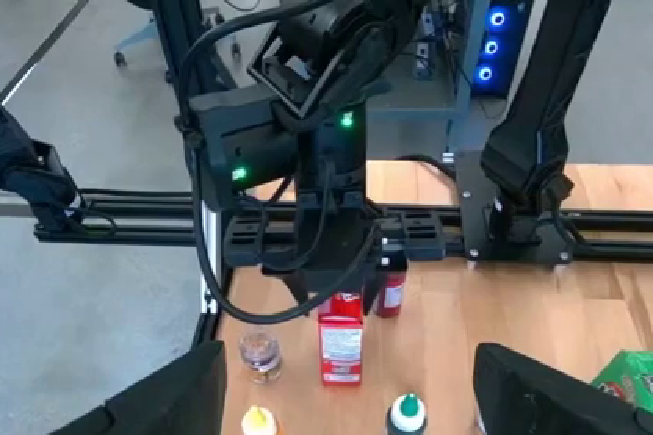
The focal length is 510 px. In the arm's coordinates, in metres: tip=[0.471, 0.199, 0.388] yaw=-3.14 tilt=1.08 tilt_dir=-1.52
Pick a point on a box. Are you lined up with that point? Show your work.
Box: pixel (340, 346)
Spot straight below the gripper: below the image
Error right in the image ≈ -0.009 m
Error up in the image ≈ 0.208 m
Image right, in the arm's axes = (cos(yaw), sin(yaw)) = (cos(-3.14), sin(-3.14)) = (-1.000, -0.002)
Image up, in the arm's axes = (-sin(yaw), cos(yaw)) = (0.002, -1.000)
Move = error right * image right + error up * image up = -0.009 * (-1.000, -0.002) + 0.208 * (0.002, -1.000) = (0.009, -0.208) m
Goal = tip + move = (0.471, 0.199) + (0.009, -0.208) = (0.480, -0.009) m
Distance to move = sqrt(0.009^2 + (-0.208)^2) = 0.208 m
Lined up (within 0.02 m)? 0.208 >= 0.02, so no
